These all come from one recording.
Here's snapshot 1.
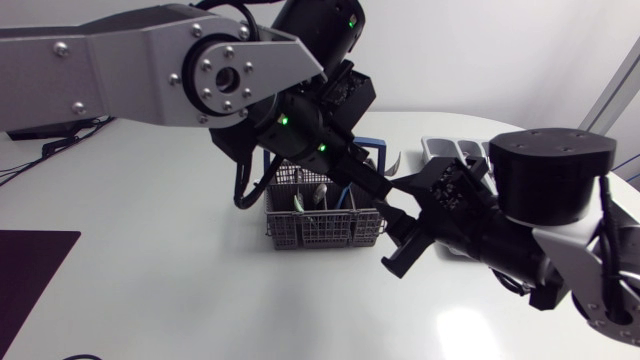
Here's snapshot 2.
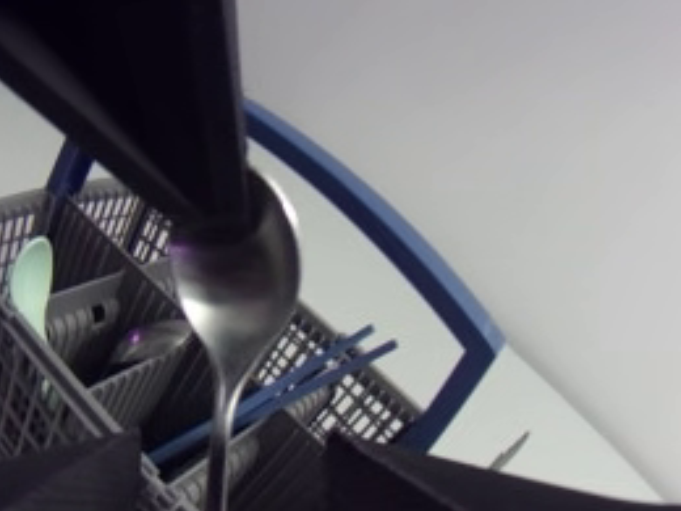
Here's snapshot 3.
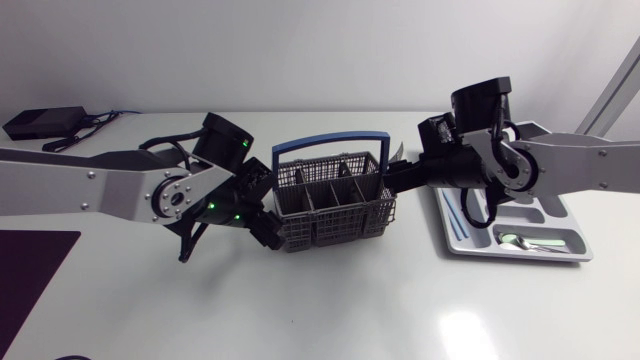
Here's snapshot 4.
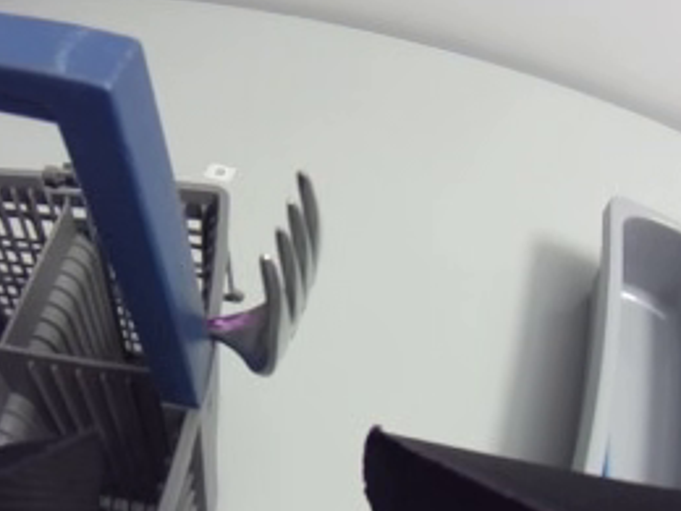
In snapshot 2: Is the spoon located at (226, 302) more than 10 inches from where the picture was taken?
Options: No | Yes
No

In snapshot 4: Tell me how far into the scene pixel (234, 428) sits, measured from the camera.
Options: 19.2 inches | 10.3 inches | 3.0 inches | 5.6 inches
10.3 inches

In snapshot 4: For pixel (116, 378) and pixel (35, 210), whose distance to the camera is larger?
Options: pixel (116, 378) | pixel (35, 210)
pixel (35, 210)

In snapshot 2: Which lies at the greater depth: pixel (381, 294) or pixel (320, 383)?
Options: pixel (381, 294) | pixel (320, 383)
pixel (381, 294)

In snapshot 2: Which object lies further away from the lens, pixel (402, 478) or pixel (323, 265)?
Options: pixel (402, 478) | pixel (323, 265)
pixel (323, 265)

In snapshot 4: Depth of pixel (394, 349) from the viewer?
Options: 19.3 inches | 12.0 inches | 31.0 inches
12.0 inches

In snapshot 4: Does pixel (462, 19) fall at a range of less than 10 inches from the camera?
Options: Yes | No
No

